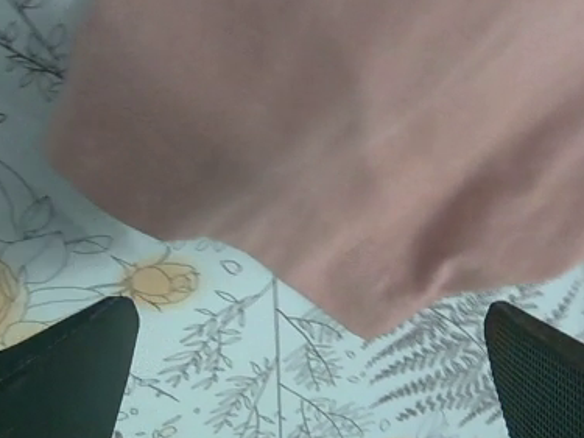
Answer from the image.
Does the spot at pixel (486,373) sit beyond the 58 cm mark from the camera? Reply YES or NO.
NO
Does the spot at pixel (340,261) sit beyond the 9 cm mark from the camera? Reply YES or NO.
YES
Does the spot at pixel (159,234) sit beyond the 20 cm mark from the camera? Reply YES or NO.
NO
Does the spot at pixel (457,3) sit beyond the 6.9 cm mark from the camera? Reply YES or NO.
YES
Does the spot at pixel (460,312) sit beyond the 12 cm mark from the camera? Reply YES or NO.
YES
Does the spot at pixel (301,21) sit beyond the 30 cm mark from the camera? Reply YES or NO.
NO
